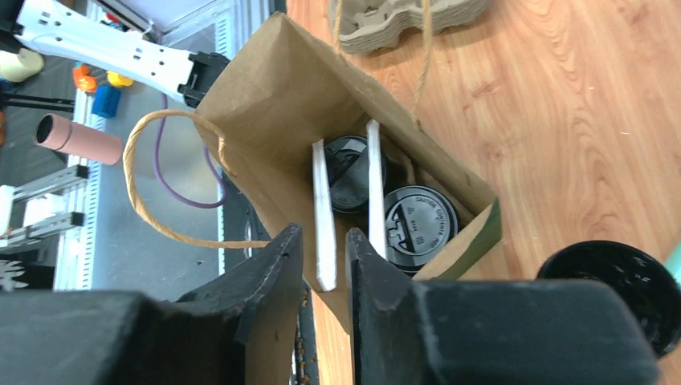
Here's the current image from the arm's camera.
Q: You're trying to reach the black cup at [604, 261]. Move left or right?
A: right
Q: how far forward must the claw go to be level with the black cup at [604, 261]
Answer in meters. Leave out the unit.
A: 0.055
